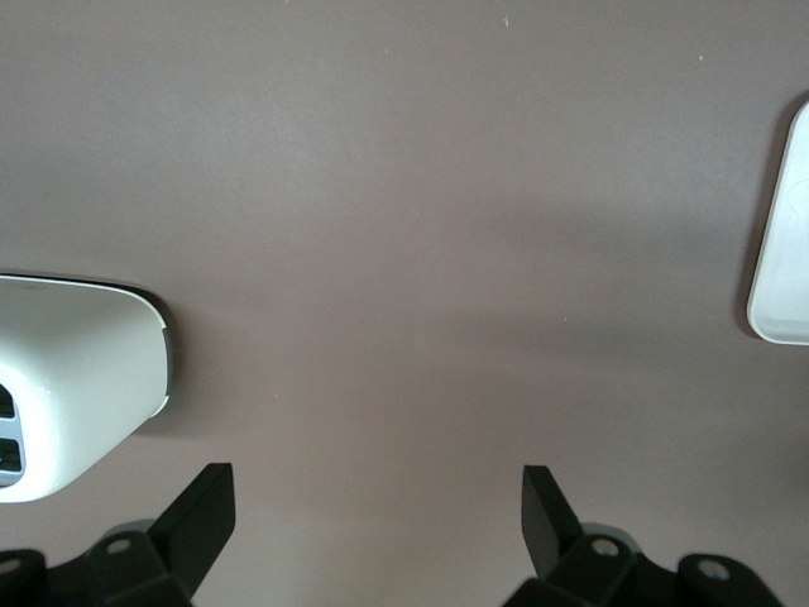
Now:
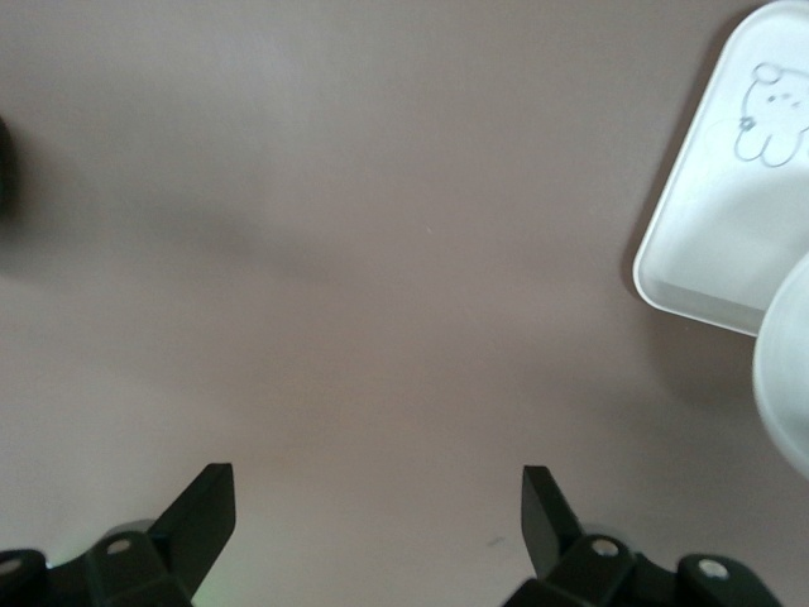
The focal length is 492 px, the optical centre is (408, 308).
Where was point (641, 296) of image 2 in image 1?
[756, 334]
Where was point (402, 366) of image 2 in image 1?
[558, 436]
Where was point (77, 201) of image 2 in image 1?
[243, 359]
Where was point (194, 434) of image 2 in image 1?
[373, 539]
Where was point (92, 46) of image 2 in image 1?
[247, 227]
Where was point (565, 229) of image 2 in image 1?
[682, 294]
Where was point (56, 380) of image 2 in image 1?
hidden
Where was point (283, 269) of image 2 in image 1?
[441, 378]
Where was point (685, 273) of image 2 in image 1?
[791, 308]
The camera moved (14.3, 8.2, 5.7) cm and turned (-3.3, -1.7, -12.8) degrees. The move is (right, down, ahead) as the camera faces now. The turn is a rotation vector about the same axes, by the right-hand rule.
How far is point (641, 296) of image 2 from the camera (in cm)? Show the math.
Same point in image 1: (756, 334)
Lens distortion: small
With the camera's turn undone = (756, 334) rotated by (3.3, 1.7, 12.8) degrees = (764, 385)
Parallax in x = 764 - 641 = 123 px
Pixels from centre = 764 - 408 = 356 px
Depth = (focal length × move right - pixels from centre × move ahead) / parallax = (492 × 14.3 - 356 × 5.7) / 123 = (7035.6 - 2029.2) / 123 = 5006.4 / 123 = 40.7 cm
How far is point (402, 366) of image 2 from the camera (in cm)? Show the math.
Same point in image 1: (558, 436)
Lens distortion: small
With the camera's turn undone = (558, 436) rotated by (3.3, 1.7, 12.8) degrees = (543, 439)
Parallax in x = 543 - 402 = 141 px
Pixels from centre = 543 - 408 = 135 px
Depth = (focal length × move right - pixels from centre × move ahead) / parallax = (492 × 14.3 - 135 × 5.7) / 141 = (7035.6 - 769.5) / 141 = 6266.1 / 141 = 44.4 cm
